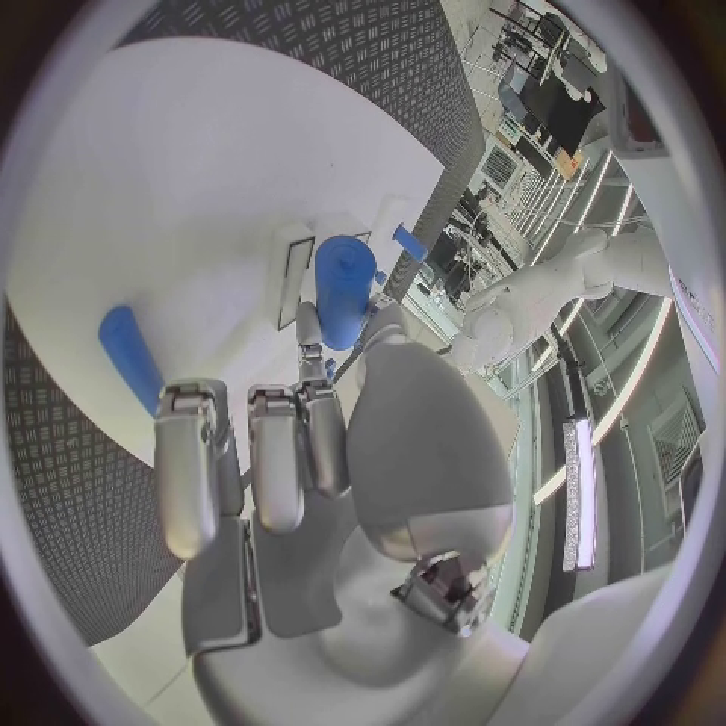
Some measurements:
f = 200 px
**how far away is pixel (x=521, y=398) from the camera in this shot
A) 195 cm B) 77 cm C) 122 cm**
A

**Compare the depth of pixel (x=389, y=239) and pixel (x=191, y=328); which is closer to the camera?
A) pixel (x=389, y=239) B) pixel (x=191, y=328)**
B

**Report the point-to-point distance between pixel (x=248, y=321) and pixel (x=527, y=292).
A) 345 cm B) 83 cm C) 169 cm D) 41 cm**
D

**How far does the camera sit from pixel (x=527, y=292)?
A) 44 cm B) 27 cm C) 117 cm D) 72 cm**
B

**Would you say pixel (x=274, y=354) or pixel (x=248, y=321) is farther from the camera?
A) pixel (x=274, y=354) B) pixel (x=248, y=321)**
A

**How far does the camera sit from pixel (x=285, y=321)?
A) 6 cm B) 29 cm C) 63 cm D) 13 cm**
D

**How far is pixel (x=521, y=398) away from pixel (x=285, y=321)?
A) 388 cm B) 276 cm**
B

